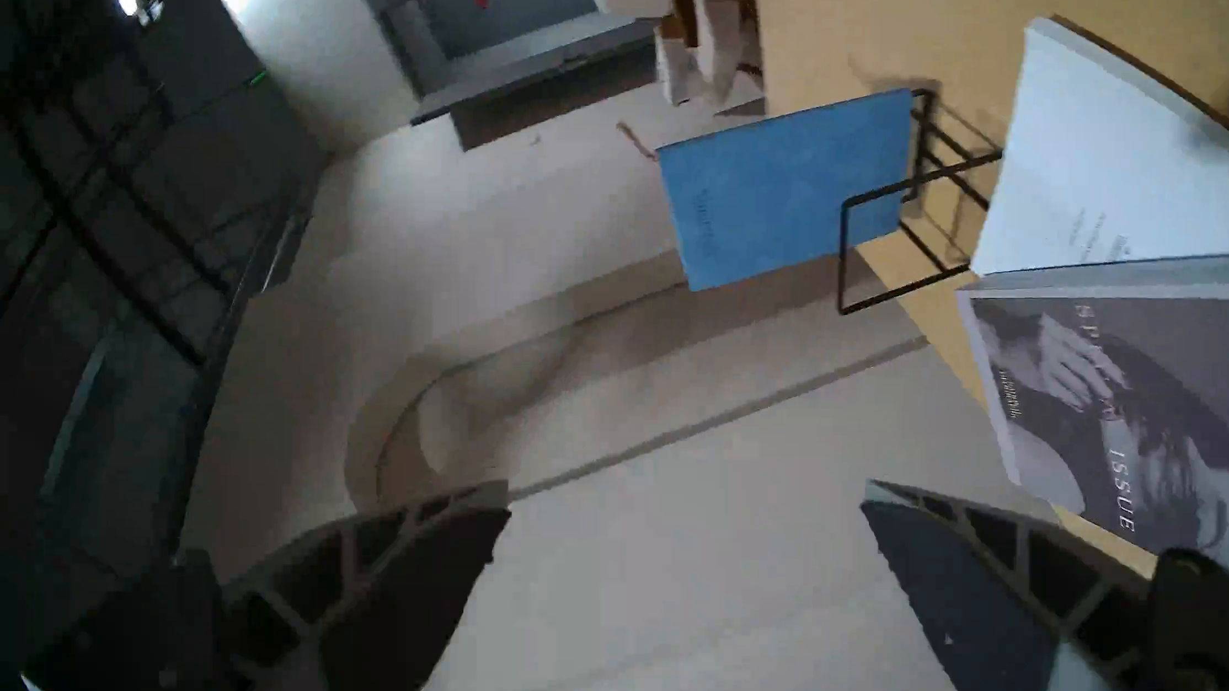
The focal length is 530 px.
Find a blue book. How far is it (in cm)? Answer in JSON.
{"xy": [780, 188], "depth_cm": 45.3}
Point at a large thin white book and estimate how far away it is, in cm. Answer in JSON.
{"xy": [1107, 156], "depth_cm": 27.3}
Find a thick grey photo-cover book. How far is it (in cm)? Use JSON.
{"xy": [1193, 408], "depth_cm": 22.3}
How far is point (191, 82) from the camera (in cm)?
332.6
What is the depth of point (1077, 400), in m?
0.313
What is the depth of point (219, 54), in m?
3.272
